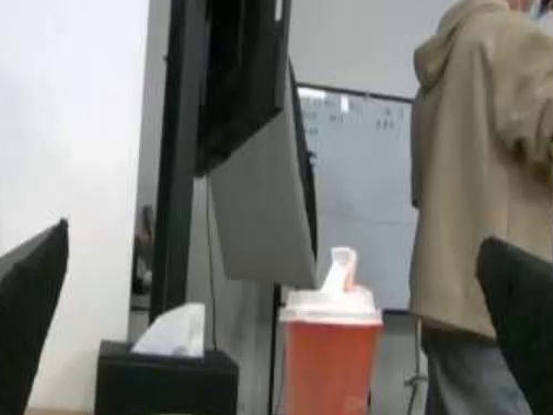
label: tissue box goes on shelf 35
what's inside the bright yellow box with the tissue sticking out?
the box with the tissue sticking out is actually black, not yellow.
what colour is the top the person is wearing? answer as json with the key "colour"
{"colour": "beige"}
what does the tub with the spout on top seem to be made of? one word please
plastic
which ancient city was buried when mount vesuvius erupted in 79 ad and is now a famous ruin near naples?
that was pompeii, though herculaneum was buried too.
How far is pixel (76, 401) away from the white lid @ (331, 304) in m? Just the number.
0.58
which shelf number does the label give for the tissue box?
shelf 35
